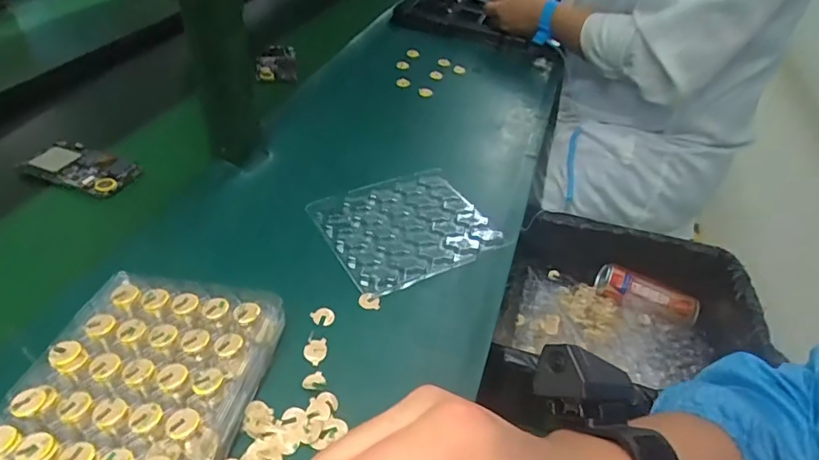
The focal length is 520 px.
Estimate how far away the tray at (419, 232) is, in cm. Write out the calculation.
Edges: (305, 207), (508, 241)
True size: about 21.3 cm
Size in the image = sqrt((508 - 305)^2 + (241 - 207)^2) = 206 px
Distance = focal length * true size / size in the image = 520 * 21.3 / 206 = 53.8 cm
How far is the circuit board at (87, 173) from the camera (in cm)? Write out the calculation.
Edges: (18, 166), (142, 171)
True size: about 13.9 cm
Size in the image = sqrt((142 - 18)^2 + (171 - 166)^2) = 124 px
Distance = focal length * true size / size in the image = 520 * 13.9 / 124 = 58.3 cm
